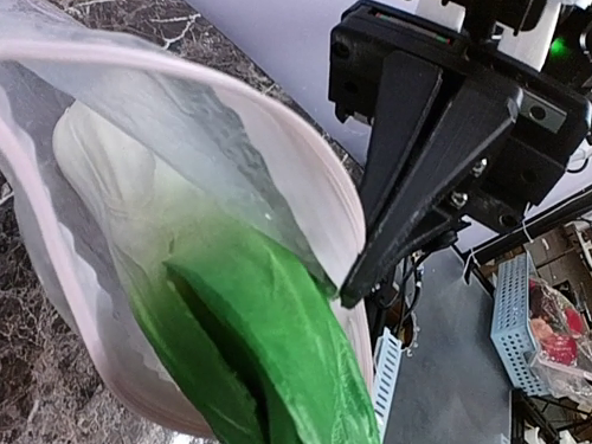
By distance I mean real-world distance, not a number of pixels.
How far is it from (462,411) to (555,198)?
1.401 feet

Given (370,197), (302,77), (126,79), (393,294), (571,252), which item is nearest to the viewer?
(370,197)

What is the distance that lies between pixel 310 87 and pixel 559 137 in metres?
0.604

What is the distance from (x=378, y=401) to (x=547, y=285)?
0.554 metres

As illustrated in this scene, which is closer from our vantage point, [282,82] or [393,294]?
[393,294]

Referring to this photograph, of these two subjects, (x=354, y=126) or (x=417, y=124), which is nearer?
(x=417, y=124)

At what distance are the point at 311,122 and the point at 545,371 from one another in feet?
2.056

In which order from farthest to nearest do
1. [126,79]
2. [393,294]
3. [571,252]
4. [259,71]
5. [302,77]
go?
1. [571,252]
2. [302,77]
3. [259,71]
4. [393,294]
5. [126,79]

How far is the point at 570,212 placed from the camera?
652 mm

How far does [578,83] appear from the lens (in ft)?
0.614

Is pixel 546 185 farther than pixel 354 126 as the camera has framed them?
No

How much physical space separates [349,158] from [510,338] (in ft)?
1.480

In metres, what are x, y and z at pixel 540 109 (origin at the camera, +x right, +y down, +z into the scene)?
(0.087, -0.041, 0.123)

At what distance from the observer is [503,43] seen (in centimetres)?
12.1

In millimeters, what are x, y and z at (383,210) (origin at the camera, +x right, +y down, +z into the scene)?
(25, -3, 115)

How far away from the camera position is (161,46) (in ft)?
1.621

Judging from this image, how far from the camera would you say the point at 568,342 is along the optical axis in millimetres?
628

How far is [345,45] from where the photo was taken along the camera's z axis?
0.139 metres

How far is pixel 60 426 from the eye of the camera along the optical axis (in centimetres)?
22.5

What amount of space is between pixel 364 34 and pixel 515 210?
0.091 meters

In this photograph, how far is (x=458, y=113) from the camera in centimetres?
11.5

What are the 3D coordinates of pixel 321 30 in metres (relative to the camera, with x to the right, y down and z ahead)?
(0.043, -0.319, 0.624)

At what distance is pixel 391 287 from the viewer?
1.851ft
